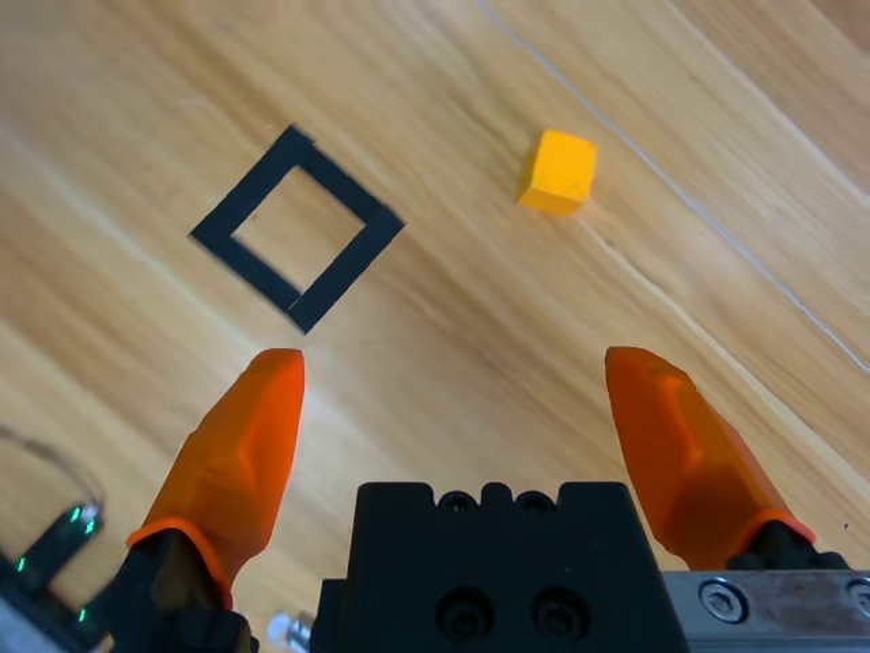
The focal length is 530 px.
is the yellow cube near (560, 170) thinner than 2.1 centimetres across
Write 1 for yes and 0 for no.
0

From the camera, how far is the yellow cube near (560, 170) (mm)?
340

